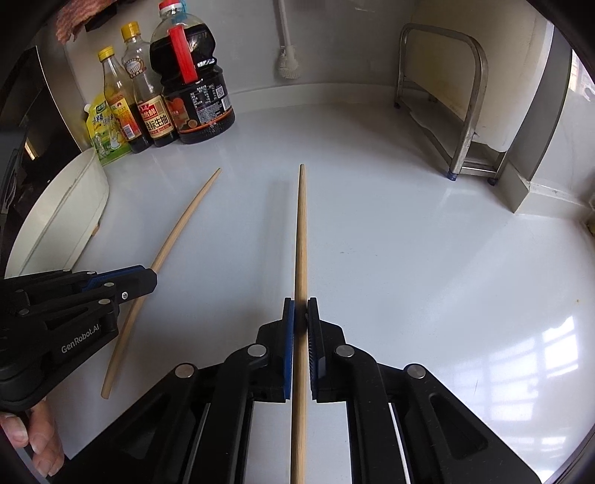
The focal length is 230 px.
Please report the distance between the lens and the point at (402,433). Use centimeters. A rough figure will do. Approximately 5 cm.
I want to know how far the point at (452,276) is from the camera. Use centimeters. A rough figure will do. Approximately 15 cm.
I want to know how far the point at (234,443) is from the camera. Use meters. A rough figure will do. Approximately 0.04 m.
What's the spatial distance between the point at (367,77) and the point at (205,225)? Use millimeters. Approximately 359 mm.
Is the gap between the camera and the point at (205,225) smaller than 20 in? Yes.
